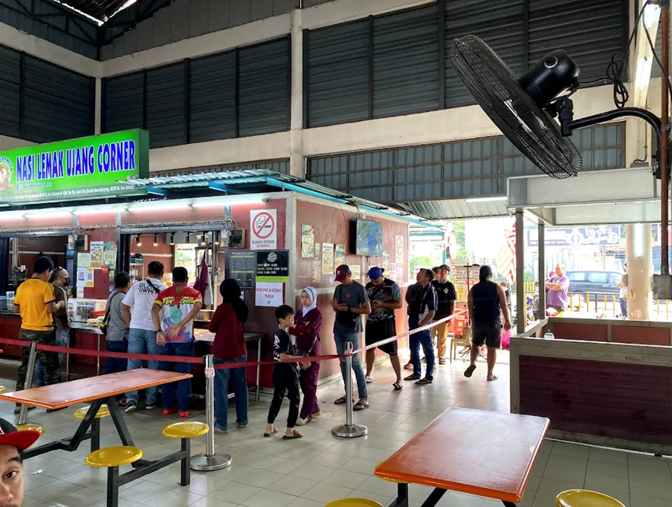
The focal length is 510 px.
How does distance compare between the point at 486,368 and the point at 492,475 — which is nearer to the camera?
the point at 492,475

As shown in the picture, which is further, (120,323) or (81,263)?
(81,263)

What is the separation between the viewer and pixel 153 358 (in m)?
4.76

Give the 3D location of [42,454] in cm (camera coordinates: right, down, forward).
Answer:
(-254, 174, 439)

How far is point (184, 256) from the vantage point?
38.4 feet

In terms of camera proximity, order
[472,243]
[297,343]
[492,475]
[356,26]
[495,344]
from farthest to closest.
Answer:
1. [472,243]
2. [356,26]
3. [495,344]
4. [297,343]
5. [492,475]

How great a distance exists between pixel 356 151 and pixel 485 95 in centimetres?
913

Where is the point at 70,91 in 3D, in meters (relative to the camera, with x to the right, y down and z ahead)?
(-7.23, -4.42, 13.80)

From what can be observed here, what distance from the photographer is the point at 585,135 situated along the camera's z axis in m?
9.38

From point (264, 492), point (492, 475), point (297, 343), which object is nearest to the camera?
point (492, 475)

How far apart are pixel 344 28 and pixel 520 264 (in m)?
8.12

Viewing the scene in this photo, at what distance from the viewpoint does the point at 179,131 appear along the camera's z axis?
13.2 meters

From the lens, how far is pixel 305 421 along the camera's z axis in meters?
5.50

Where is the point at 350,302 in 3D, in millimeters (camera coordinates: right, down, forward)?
(178, 601, 6203)

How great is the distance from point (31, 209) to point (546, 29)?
33.0 ft

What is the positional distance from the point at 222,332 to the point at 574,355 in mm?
3483

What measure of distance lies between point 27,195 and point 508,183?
7.93 metres

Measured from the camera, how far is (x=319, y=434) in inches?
203

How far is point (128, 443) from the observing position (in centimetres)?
402

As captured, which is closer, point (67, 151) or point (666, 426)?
point (666, 426)

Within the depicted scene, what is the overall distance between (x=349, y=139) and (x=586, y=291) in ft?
46.2

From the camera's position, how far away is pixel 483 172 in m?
10.1

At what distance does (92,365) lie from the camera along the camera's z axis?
7.55m
